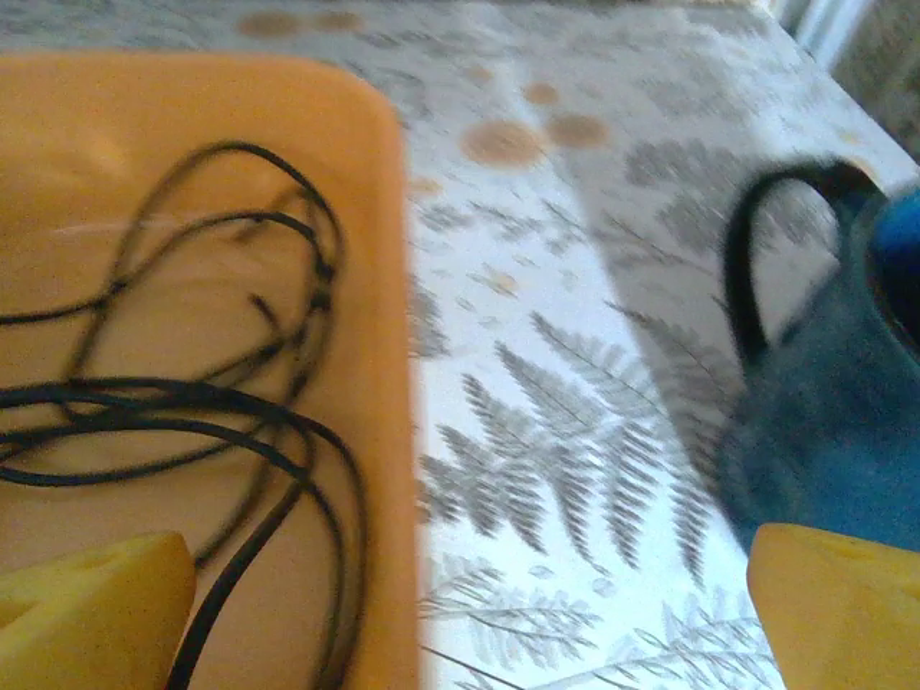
What is the forward (approach-axis) distance from the jaw tips to the blue mug at (834, 417)?
24 mm
Which way, and how far, should the hand shift sideways to be centered on the blue mug at (834, 417)?
72 mm to the right
What side-to-side motion aligns the claw with the orange tray at (377, 216)?
23 mm to the left
Along the gripper's forward direction, how far do the fingertips have left to the orange tray at (377, 216)?
73 mm
